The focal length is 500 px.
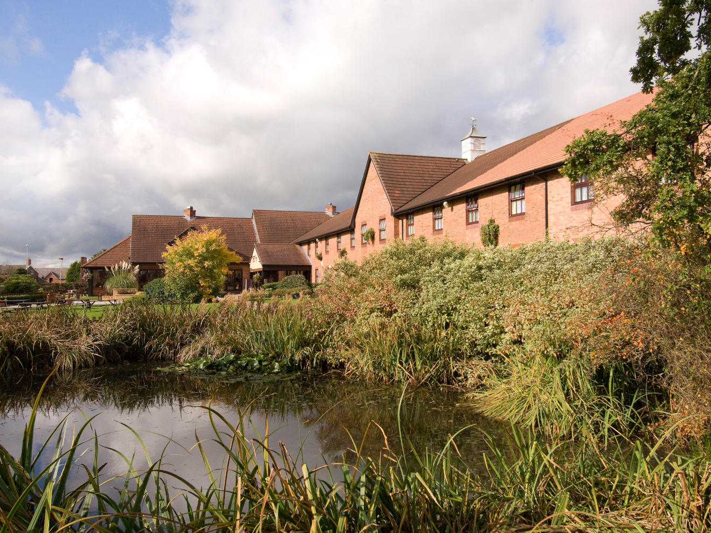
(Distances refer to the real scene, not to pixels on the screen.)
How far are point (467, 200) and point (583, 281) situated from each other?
13.5m

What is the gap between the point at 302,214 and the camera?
52545 mm

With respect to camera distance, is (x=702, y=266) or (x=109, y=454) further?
(x=109, y=454)

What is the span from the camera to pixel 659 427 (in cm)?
561

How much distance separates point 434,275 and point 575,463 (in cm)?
736

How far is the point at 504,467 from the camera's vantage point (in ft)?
11.6

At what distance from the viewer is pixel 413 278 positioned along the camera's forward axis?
38.3ft

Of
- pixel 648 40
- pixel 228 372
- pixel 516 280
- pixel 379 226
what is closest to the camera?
pixel 648 40

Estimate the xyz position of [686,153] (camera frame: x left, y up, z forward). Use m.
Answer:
(-3.30, 1.12, 4.85)

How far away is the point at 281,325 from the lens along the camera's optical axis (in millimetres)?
12606

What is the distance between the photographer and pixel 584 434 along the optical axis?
3877 mm

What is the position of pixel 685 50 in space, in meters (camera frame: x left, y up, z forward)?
(-3.96, 2.60, 5.84)

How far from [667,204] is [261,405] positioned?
7.02m

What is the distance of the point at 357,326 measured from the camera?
11.2 m

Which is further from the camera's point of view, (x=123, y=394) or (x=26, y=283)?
(x=26, y=283)

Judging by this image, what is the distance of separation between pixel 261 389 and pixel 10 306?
45.0 ft

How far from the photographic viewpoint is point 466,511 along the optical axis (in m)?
3.12

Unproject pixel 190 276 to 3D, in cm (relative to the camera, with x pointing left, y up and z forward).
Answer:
(934, -56, 2856)

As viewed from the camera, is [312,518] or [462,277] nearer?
[312,518]

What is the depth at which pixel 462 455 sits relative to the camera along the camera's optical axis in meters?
5.79

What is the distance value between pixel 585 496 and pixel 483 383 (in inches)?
232

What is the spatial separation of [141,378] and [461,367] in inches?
286

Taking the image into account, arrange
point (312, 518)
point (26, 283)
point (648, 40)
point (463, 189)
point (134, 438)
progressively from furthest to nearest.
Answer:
point (26, 283) > point (463, 189) > point (134, 438) > point (648, 40) > point (312, 518)
